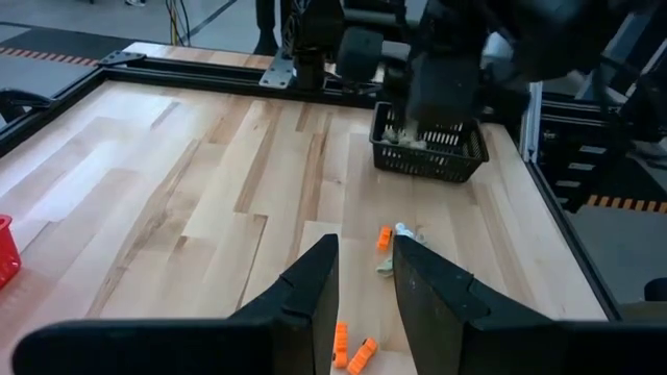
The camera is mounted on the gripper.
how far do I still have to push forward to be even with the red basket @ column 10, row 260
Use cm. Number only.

16.8

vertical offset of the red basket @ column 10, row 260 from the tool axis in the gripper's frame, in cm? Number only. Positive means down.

+11.0

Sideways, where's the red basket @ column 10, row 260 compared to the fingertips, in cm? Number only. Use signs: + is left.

+30.9

